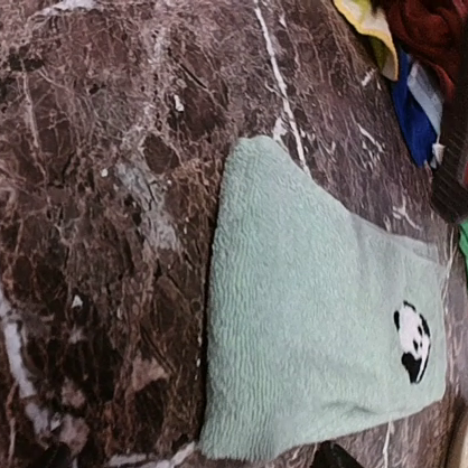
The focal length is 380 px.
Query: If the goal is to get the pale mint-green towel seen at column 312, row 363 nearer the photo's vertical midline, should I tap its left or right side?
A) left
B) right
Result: B
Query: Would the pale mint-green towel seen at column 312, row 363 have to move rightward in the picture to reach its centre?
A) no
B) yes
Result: A
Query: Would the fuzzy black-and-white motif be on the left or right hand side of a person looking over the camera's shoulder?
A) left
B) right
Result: B
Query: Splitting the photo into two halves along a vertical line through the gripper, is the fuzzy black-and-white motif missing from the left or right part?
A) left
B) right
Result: A
